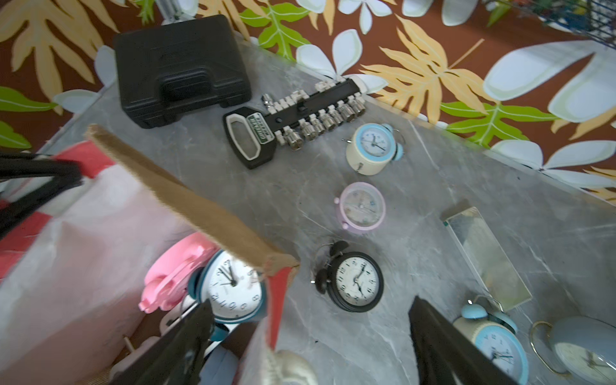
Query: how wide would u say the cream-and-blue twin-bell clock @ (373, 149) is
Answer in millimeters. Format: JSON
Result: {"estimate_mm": 97}
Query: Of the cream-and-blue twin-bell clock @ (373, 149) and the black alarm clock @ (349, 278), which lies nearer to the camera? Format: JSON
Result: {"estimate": "black alarm clock"}
